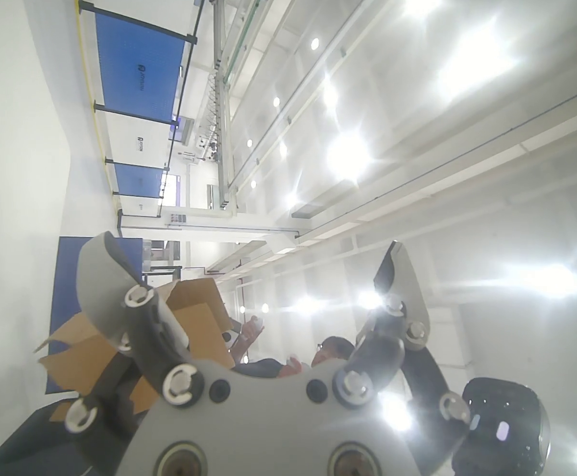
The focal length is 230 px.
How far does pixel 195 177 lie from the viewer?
7.454 meters

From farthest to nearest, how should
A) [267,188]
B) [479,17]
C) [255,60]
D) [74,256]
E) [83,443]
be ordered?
[267,188]
[255,60]
[479,17]
[74,256]
[83,443]

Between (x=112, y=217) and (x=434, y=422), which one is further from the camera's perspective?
(x=112, y=217)

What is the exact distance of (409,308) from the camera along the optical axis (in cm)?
9.1

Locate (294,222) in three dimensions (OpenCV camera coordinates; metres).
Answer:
(0.175, -0.486, 7.422)

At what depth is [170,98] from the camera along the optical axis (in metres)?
3.151

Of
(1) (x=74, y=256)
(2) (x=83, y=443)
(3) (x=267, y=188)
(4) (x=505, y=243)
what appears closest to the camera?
(2) (x=83, y=443)

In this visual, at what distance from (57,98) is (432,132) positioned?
5.687m

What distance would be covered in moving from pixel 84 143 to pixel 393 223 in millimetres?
6298

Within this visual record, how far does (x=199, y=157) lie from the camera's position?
7.252 metres

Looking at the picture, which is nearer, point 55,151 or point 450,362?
point 55,151

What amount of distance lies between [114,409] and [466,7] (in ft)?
16.764

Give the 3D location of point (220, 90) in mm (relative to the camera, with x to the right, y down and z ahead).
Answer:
(-1846, -4004, 5931)

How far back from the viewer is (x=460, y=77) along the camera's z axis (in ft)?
11.654

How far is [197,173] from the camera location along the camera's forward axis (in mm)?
7494

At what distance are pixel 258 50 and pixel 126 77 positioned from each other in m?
3.900

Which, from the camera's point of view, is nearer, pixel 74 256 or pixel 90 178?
pixel 74 256

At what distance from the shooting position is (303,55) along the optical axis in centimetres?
489.2

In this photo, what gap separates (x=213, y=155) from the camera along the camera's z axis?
287.37 inches

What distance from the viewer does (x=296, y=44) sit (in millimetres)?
5184

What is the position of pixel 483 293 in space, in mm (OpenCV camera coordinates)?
(3658, 1051, 4375)

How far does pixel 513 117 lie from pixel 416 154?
167.9 centimetres

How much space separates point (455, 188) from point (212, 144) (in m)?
6.592
